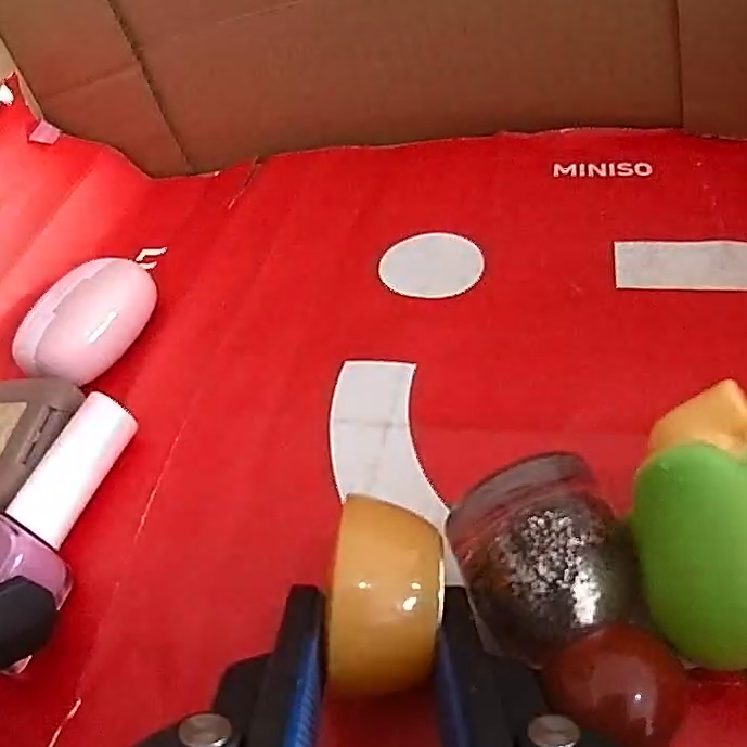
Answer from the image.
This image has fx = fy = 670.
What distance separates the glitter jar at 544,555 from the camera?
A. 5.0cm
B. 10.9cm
B. 10.9cm
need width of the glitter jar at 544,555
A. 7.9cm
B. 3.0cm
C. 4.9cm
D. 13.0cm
B. 3.0cm
